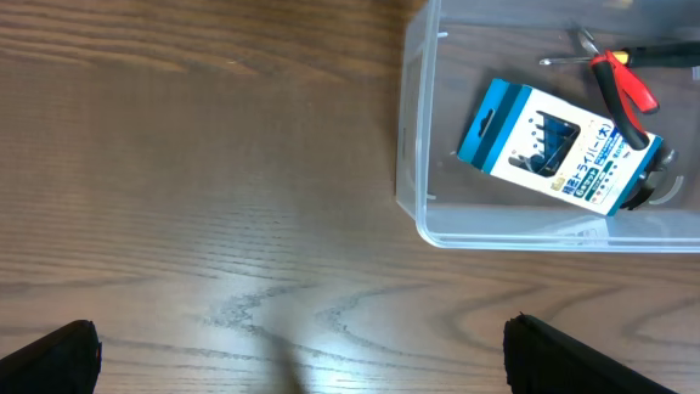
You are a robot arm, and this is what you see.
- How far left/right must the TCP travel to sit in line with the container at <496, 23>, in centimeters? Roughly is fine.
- For the container at <496, 23>: 16 cm to the right.
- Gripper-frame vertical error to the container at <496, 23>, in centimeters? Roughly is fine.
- For the arm to point straight at the container at <496, 23>, its up/down shift in the gripper frame is 6 cm up.
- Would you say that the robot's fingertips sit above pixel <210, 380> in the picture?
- Yes.
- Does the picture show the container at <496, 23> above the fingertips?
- Yes.
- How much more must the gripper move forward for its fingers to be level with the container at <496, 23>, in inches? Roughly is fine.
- Looks like 12 in.
